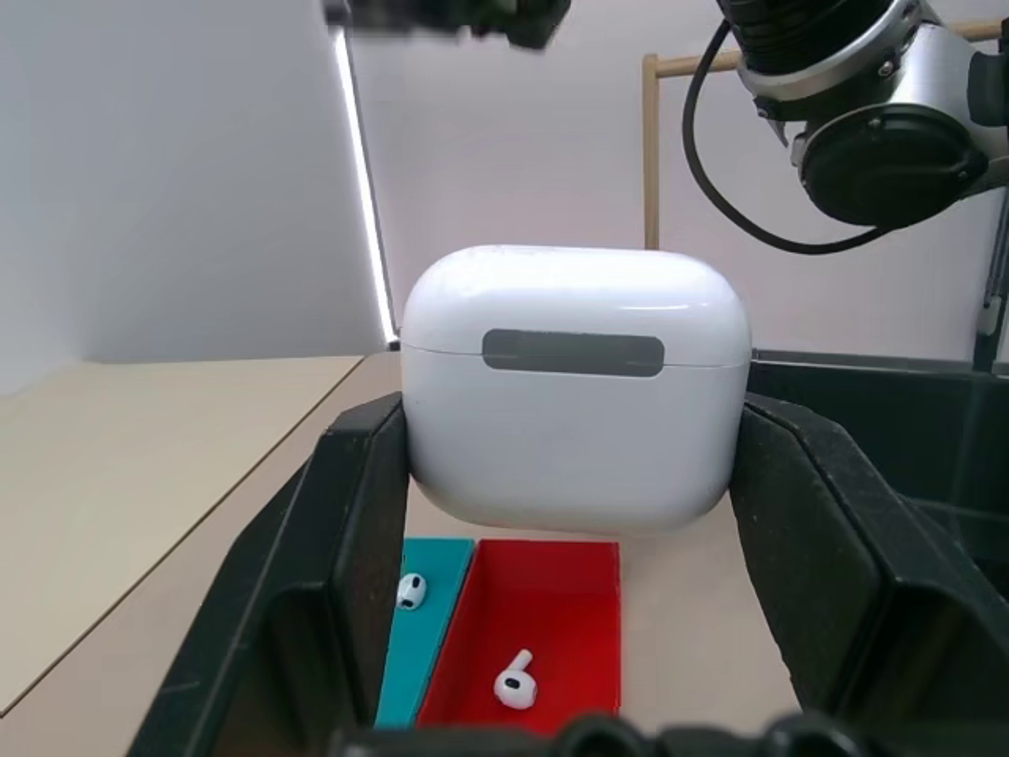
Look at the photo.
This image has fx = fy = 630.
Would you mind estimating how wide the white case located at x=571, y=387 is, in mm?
49mm
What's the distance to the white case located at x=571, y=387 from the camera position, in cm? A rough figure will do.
9cm
